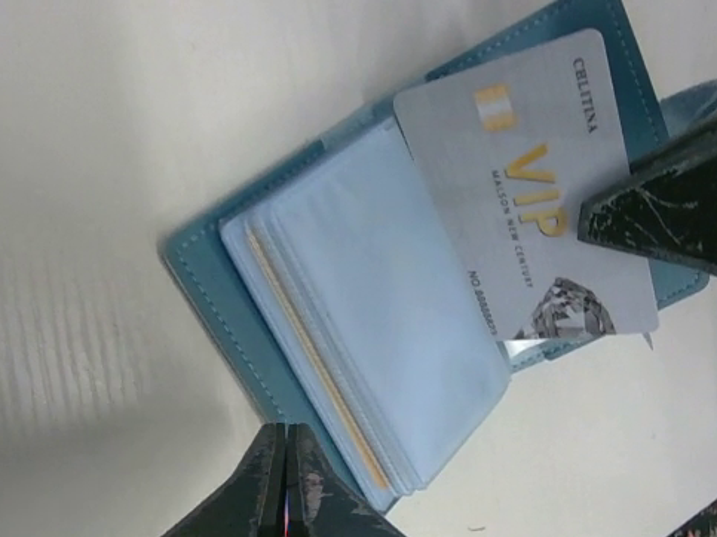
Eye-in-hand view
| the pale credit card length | 8.0 cm |
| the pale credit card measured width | 4.6 cm |
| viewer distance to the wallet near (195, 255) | 15.7 cm |
